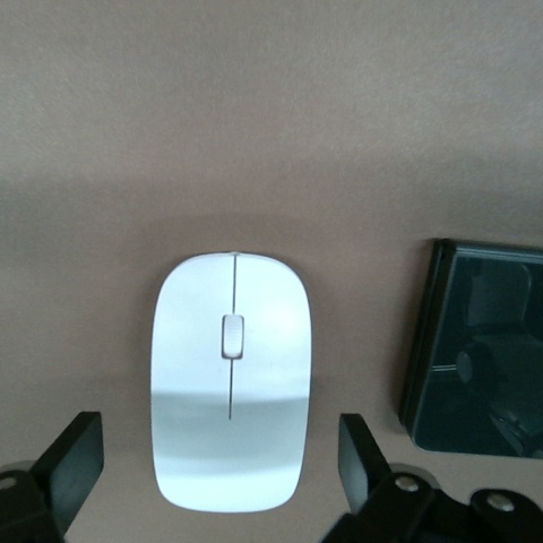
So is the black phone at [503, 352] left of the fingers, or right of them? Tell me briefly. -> Confirmed: right.
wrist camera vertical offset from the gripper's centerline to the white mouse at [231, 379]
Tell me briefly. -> Around 2.8 cm up, I think.
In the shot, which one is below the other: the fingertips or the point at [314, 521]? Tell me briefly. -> The point at [314, 521] appears below the fingertips in the shot.
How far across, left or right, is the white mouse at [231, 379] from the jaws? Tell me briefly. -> Estimate: 0.5 cm to the right.
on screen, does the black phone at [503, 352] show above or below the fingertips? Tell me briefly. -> In the photo, the black phone at [503, 352] is above the fingertips.
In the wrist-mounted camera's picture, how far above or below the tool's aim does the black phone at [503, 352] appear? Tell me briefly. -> Estimate: 3.5 cm up.
